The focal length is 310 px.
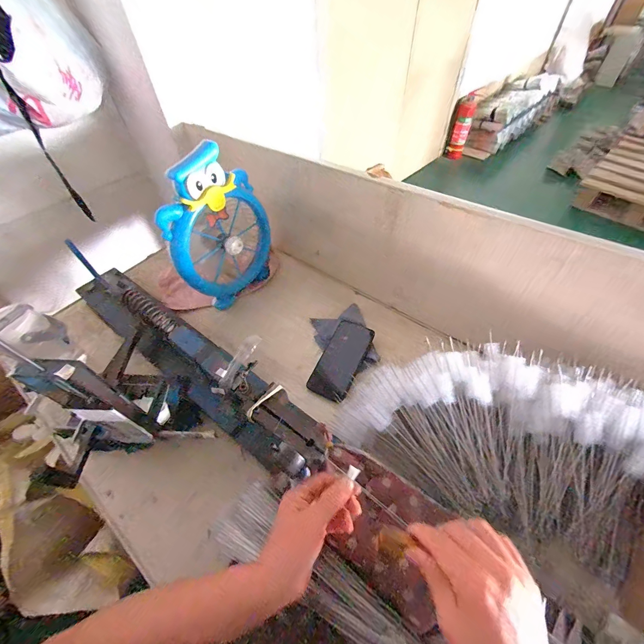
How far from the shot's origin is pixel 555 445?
0.404 meters

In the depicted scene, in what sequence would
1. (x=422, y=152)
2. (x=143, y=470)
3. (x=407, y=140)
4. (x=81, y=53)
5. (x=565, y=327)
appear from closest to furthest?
(x=565, y=327)
(x=143, y=470)
(x=81, y=53)
(x=407, y=140)
(x=422, y=152)

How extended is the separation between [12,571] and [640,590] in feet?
2.745

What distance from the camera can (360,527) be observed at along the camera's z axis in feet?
1.283

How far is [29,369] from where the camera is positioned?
1.094ft

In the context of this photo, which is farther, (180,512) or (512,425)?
(180,512)

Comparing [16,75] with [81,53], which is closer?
[16,75]

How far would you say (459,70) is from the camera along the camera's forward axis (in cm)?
210.2

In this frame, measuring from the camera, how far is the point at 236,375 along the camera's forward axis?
42.3 cm

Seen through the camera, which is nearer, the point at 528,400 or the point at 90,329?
the point at 528,400

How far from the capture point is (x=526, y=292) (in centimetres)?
47.8

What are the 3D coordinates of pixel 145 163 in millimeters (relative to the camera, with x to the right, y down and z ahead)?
(-629, -563, 1090)

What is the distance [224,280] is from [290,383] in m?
0.288

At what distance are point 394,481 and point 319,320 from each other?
0.358 m

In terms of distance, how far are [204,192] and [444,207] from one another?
0.412 m

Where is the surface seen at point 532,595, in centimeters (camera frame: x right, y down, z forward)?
(16.0, 20.9, 23.4)

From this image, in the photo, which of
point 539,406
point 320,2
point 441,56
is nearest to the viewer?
point 539,406

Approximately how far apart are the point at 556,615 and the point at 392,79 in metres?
2.301

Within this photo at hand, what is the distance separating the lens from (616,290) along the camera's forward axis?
15.82 inches

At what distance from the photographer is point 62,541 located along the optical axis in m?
0.509

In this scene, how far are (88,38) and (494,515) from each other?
1.216 m

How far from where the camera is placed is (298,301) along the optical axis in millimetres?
727

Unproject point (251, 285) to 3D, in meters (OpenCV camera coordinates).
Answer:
(-0.173, -0.090, 0.751)
